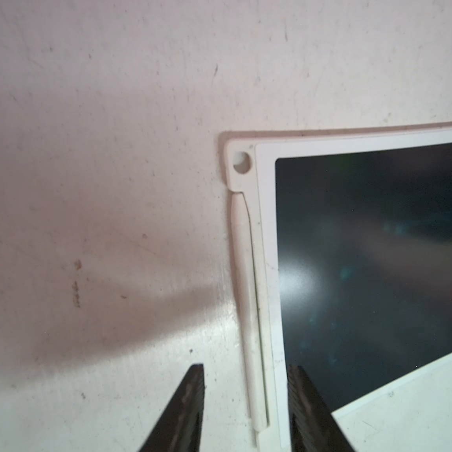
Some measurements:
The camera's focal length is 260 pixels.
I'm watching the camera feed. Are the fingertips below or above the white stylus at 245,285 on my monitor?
Below.
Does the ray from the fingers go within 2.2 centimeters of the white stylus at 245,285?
Yes.
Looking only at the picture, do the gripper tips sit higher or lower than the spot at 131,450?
Higher.
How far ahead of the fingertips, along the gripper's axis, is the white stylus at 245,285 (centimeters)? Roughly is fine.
4
